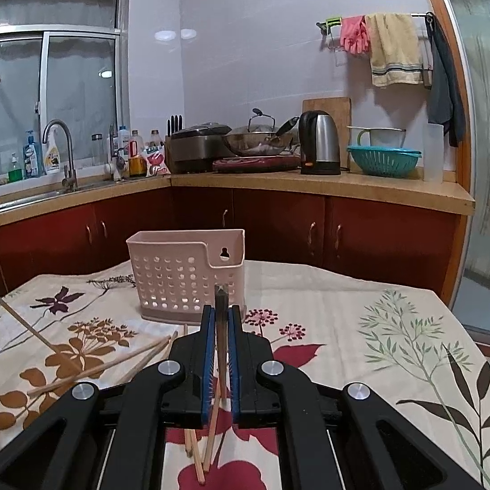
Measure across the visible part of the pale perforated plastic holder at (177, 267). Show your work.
True size: about 15.7 cm
Edge pixels: (185, 230), (187, 323)
Size in pixels = sqrt((187 - 185)^2 + (323 - 230)^2) = 93 px
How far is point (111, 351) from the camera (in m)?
0.384
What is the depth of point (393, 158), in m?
0.778
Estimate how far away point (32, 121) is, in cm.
124.4
